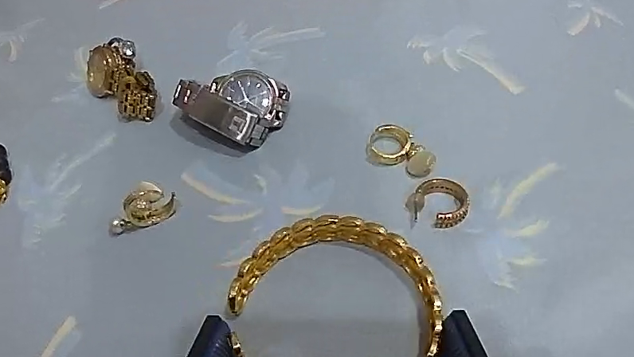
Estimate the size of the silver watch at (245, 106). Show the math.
True span ~ 3.4 cm
Opposite edges: (201, 83), (282, 125)
Apparent span = sqrt((282 - 201)**2 + (125 - 83)**2) = 91 px
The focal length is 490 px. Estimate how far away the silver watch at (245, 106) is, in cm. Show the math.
Distance = focal length * true span / apparent span = 490 * 3.4 / 91 = 18.3 cm
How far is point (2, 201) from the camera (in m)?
0.162
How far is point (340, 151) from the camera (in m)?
0.170
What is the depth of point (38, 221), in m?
0.155
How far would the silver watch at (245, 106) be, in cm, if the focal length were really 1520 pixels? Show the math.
Distance = focal length * true span / apparent span = 1520 * 3.4 / 91 = 56.8 cm
